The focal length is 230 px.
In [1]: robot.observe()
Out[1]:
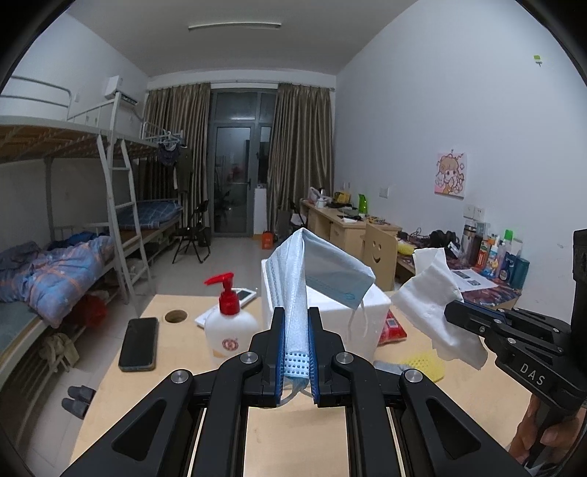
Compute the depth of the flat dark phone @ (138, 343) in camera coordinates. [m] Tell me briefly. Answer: Approximately 0.345 m.
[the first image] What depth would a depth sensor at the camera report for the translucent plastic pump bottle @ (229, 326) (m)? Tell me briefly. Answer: About 0.270 m.
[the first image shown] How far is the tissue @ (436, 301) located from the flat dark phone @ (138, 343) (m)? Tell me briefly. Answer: approx 0.485 m
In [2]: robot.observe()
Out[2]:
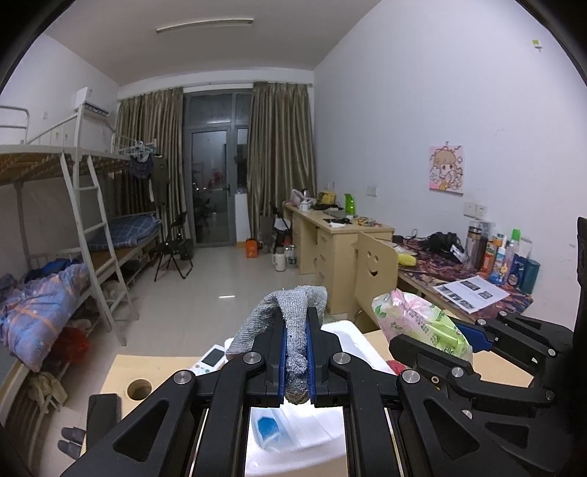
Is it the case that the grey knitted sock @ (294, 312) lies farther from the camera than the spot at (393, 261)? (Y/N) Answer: N
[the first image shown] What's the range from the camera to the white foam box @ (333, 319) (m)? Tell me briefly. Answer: Roughly 0.282 m from the viewpoint.
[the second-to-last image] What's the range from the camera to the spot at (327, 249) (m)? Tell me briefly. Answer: Approximately 0.149 m.
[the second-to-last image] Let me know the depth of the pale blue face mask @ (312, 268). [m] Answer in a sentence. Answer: The depth is 0.157 m.
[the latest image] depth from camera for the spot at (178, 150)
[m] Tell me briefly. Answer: Looks like 2.833 m.
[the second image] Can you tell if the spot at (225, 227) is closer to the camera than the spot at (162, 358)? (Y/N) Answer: N
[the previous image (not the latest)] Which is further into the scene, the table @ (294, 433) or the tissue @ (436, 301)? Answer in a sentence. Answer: The table is the farther one.
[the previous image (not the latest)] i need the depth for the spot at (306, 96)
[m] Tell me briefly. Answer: Around 3.097 m.
